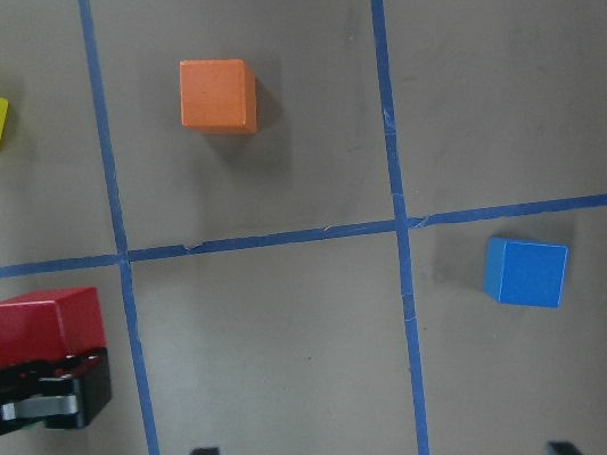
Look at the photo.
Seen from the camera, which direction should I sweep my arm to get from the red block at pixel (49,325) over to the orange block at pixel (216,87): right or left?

Right.

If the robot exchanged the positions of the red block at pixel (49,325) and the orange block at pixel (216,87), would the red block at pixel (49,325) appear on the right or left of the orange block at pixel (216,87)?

Right.

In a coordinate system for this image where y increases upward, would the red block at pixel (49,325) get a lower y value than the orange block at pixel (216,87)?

Yes.

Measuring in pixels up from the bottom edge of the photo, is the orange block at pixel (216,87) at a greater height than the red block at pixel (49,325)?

Yes.

